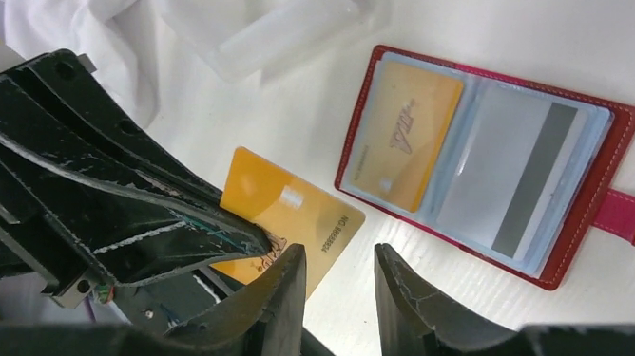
Of the statements the yellow card located at (413, 93) is nearer or the yellow-orange card located at (298, 213) is nearer, regarding closeness to the lens, which one holds?

The yellow-orange card is nearer

To approach the yellow-orange card located at (298, 213) from the side away from the yellow card located at (413, 93), do I come in from the left or right, in the camera view?

Left

If you scatter-plot the objects' pixel coordinates on matplotlib's default y-up axes without inverting them, which of the yellow-orange card located at (298, 213) or the yellow card located at (413, 93) is plotted lower?

The yellow card

Relative to the card holder located at (483, 151), is the camera's pointing error a rightward one?

No

